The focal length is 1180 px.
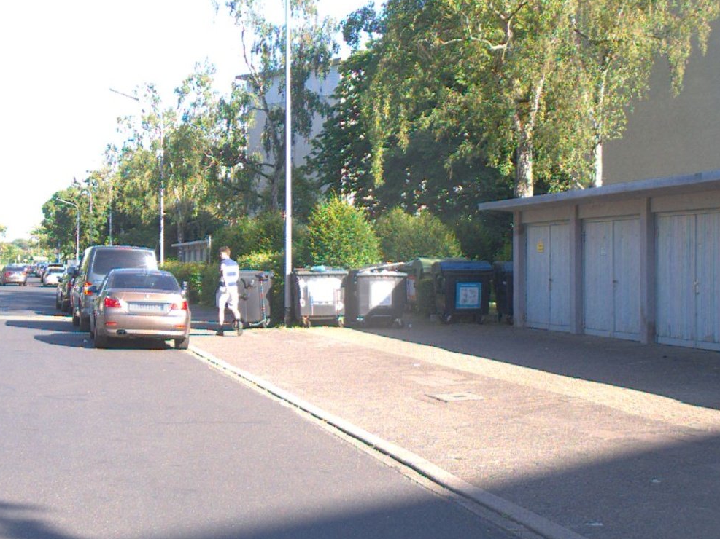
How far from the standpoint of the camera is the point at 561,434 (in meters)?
11.0

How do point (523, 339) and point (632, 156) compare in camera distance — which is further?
point (632, 156)

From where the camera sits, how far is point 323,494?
8306 millimetres

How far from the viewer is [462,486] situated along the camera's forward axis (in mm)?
8906

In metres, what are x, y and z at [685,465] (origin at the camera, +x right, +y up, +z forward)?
(2.47, -1.43, 9.31)

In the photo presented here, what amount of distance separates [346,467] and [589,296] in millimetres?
15894

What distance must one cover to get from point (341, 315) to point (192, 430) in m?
15.9

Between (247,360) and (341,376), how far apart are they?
10.4ft

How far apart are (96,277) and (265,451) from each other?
56.6ft

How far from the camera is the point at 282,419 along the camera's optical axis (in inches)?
485

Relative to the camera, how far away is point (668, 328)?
21.7 meters

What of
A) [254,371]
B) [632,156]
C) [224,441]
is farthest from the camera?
[632,156]

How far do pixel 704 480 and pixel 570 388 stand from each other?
231 inches

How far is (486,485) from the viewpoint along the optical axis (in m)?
8.91

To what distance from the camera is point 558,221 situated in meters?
25.9

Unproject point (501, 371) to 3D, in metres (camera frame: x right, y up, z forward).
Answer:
(1.98, -1.37, 16.94)

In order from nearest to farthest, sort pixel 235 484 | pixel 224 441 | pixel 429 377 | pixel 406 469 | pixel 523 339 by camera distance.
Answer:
pixel 235 484
pixel 406 469
pixel 224 441
pixel 429 377
pixel 523 339

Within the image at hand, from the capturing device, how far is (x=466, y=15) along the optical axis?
94.2 feet

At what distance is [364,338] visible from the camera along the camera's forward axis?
78.7ft

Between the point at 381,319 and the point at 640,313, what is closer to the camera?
the point at 640,313

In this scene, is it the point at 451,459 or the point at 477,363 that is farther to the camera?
the point at 477,363

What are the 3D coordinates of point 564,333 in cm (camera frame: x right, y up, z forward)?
(421, -127, 2506)

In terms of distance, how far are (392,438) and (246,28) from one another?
42.5 metres
